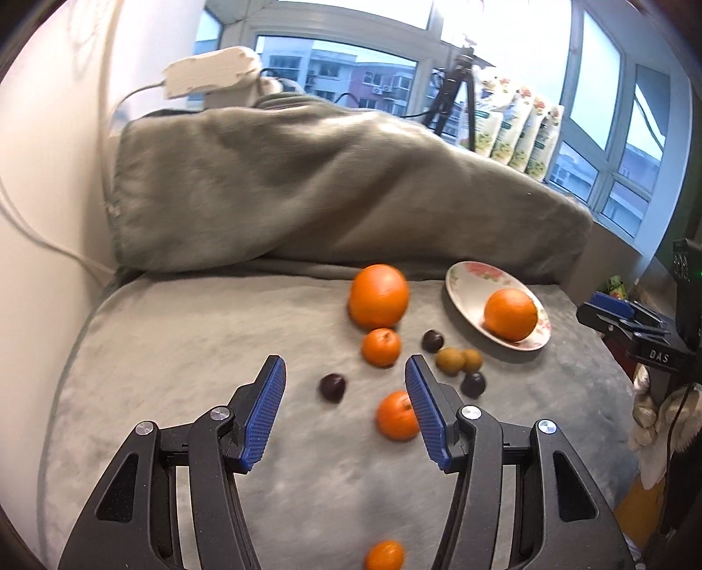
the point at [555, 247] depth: 0.408 m
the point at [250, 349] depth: 0.238 m
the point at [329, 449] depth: 0.179 m
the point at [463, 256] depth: 0.382 m
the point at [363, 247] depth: 0.335 m
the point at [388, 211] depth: 0.311 m
